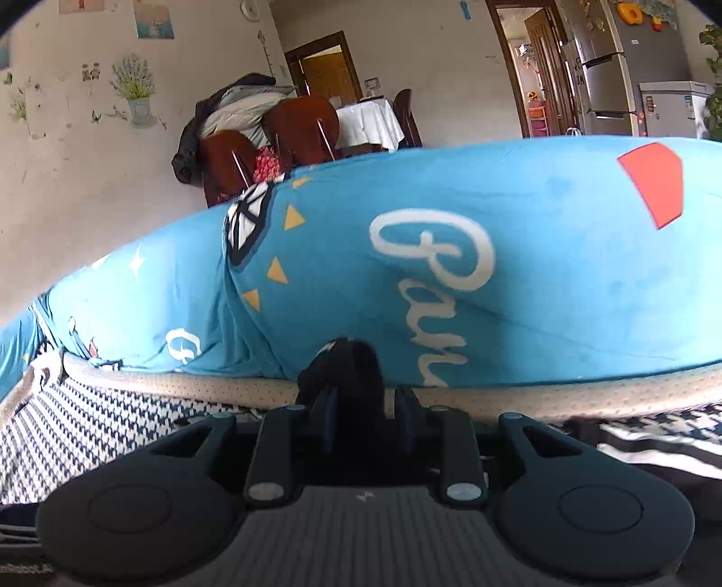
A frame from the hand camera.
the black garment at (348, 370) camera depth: 6.2 inches.
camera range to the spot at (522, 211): 7.6 inches.
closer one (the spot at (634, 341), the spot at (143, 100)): The spot at (634, 341).
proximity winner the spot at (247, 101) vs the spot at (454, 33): The spot at (247, 101).
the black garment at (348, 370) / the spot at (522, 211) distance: 5.8 inches.
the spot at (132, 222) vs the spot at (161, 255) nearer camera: The spot at (161, 255).
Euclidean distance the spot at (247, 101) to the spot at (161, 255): 50.3 inches.
